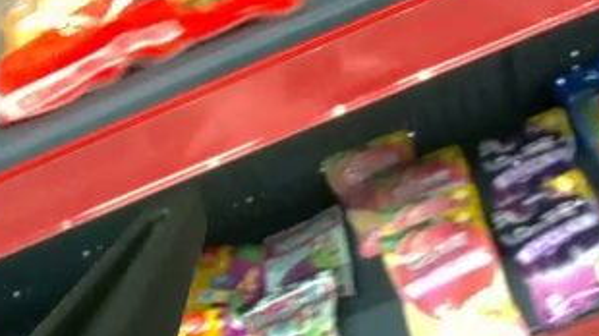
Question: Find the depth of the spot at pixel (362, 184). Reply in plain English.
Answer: In camera coordinates, the spot at pixel (362, 184) has a depth of 0.776 m.

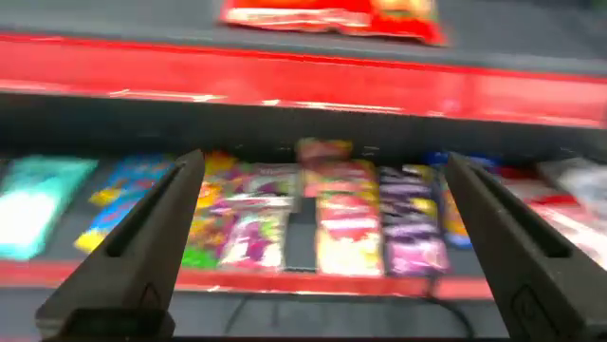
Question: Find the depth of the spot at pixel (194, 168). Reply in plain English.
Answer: In camera coordinates, the spot at pixel (194, 168) has a depth of 0.115 m.

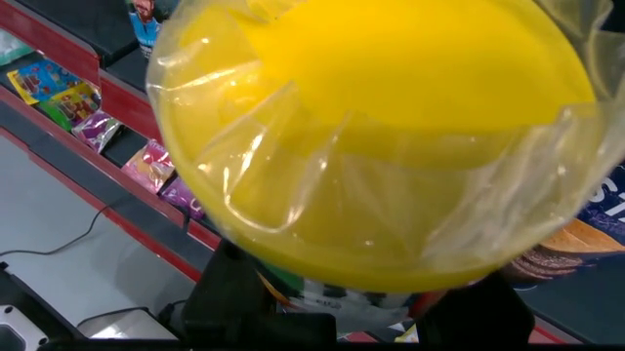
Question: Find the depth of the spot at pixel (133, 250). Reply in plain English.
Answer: In camera coordinates, the spot at pixel (133, 250) has a depth of 1.120 m.

